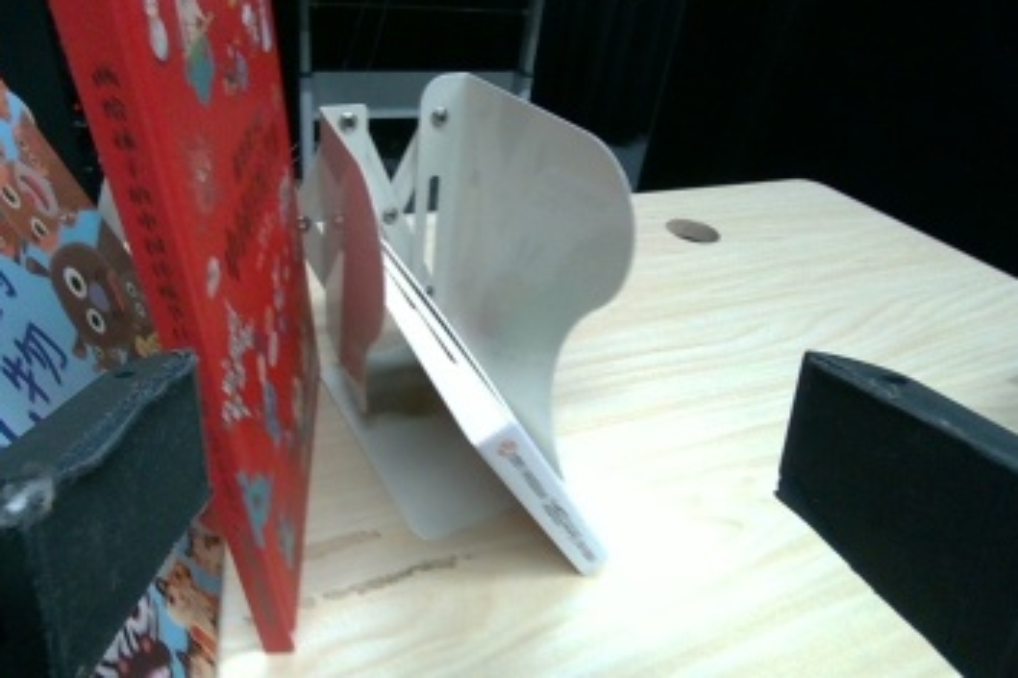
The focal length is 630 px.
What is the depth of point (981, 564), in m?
0.065
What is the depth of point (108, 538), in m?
0.067
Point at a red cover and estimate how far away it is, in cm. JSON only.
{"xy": [168, 44], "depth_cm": 13.8}
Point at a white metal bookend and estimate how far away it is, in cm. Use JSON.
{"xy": [477, 246], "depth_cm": 33.7}
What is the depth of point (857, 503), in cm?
8.2
